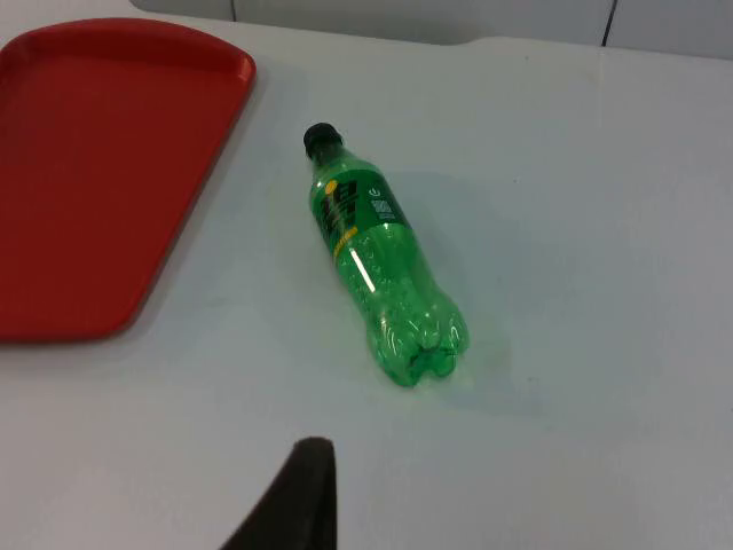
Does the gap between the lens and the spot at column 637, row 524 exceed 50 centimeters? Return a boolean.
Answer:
false
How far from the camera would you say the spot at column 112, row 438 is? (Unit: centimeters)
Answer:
43.3 centimeters
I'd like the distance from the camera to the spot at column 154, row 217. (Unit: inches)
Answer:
21.9 inches
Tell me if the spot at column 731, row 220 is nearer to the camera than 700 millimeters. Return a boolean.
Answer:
true
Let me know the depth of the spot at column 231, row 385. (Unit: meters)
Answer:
0.457 meters
